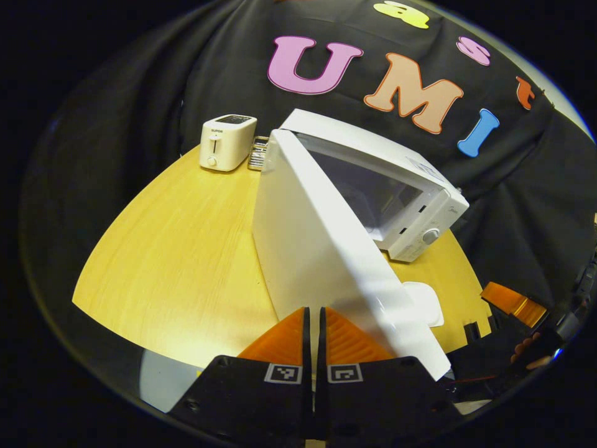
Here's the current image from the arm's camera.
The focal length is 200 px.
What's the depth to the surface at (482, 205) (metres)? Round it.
0.76 metres
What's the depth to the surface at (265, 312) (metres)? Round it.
0.30 metres
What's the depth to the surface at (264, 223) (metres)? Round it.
0.31 metres
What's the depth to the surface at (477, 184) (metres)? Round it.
0.69 metres
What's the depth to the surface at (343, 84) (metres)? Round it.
0.51 metres
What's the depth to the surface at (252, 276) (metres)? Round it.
0.35 metres
